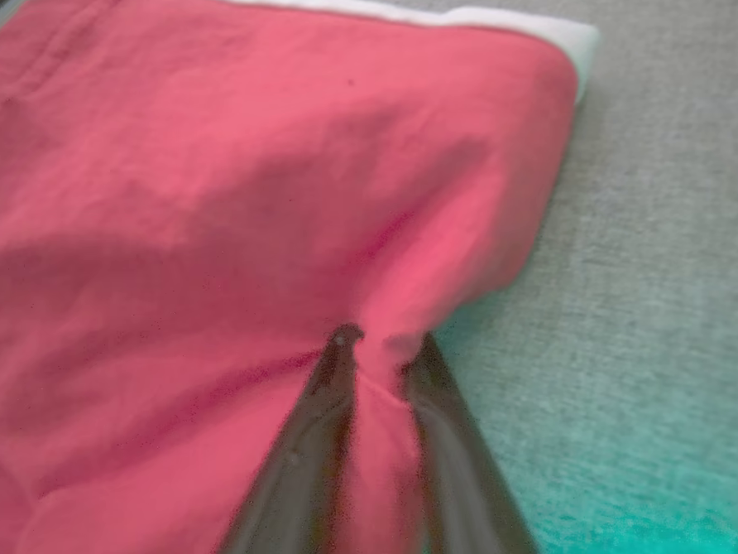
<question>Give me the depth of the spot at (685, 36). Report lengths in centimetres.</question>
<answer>About 11.1cm</answer>
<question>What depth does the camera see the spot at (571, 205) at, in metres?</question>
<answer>About 0.099m</answer>
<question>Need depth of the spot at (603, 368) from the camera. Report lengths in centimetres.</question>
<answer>About 8.0cm</answer>
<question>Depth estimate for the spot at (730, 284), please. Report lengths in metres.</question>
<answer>About 0.078m</answer>
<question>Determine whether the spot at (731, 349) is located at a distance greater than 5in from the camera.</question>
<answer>No</answer>
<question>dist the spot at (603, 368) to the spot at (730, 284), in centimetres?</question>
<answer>About 3.0cm</answer>
